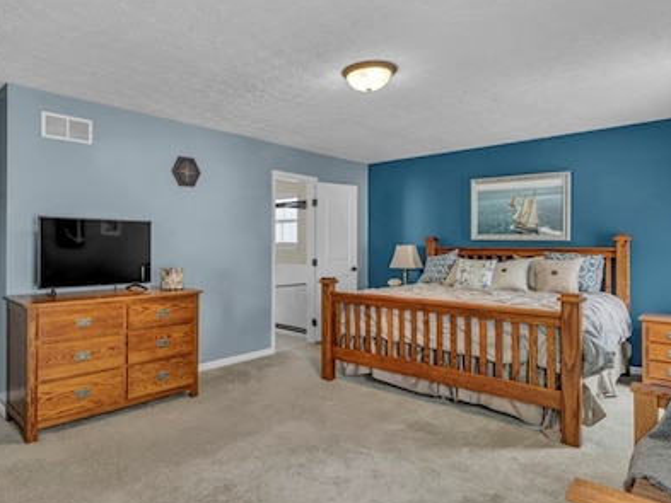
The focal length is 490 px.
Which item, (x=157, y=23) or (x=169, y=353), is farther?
(x=169, y=353)

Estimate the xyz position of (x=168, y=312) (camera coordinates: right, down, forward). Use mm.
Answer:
(-1253, 458, 3502)

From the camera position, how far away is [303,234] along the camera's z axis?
6.18 metres

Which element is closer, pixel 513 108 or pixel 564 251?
pixel 513 108

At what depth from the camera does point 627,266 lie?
4665 mm

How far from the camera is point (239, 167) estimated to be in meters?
4.73

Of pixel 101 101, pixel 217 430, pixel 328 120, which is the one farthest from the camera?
pixel 328 120

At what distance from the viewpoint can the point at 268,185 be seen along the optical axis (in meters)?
5.03

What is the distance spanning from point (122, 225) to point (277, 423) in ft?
6.15

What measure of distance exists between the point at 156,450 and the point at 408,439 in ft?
4.92

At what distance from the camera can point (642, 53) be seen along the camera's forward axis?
9.76ft

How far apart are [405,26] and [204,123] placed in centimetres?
232

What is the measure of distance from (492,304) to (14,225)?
11.2 ft

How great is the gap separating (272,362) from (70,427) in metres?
2.07

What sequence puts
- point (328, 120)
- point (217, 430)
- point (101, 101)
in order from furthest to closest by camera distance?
point (328, 120), point (101, 101), point (217, 430)

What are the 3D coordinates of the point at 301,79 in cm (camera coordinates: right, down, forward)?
(-24, -113, 322)

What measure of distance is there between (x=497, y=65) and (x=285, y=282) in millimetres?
3899

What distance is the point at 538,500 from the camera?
2.33 metres

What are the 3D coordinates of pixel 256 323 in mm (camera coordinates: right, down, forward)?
(-823, 739, 4917)

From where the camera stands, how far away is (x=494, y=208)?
5488 millimetres

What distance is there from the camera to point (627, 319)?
4.46m

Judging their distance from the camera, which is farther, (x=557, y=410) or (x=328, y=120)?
(x=328, y=120)

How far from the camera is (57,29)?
2.40 metres
